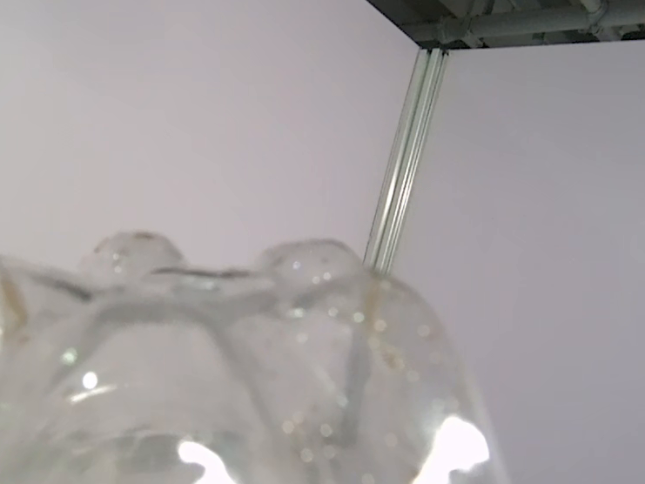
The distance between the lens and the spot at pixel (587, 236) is 30in.
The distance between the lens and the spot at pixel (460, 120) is 35in.
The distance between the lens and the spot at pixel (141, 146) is 23in.
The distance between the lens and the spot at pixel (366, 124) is 34in.
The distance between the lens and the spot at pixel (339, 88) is 32in.
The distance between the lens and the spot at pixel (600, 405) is 29in.
